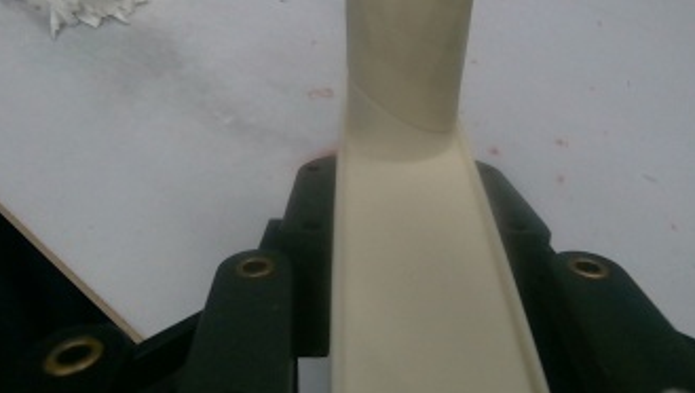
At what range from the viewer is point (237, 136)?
0.24m

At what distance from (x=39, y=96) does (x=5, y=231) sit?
3.20 inches

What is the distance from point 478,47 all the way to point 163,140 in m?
0.20

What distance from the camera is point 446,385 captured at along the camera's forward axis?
0.06 metres

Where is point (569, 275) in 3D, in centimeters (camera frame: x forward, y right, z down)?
(6.9, 3.4, 1.2)

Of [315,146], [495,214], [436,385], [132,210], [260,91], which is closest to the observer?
[436,385]

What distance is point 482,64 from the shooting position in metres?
0.28

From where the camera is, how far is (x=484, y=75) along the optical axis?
0.28 meters

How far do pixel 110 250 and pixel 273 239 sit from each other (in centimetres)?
15.4

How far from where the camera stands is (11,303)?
0.21 m

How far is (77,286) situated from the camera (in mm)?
198

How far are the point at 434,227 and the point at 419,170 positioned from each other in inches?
0.60

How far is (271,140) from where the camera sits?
243 millimetres

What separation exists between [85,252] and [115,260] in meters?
0.01

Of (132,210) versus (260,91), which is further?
(260,91)

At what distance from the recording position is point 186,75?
0.879 feet

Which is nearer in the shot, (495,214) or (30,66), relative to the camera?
(495,214)

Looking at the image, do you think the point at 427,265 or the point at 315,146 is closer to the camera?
the point at 427,265

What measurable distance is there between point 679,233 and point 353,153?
0.673 feet

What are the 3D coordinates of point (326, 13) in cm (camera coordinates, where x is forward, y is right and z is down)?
(30.5, -1.4, -12.3)

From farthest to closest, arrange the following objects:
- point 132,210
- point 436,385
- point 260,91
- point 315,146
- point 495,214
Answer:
point 260,91 → point 315,146 → point 132,210 → point 495,214 → point 436,385

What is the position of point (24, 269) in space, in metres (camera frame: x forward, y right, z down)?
(0.213, -0.148, 0.033)

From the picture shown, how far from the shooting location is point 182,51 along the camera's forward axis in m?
0.28
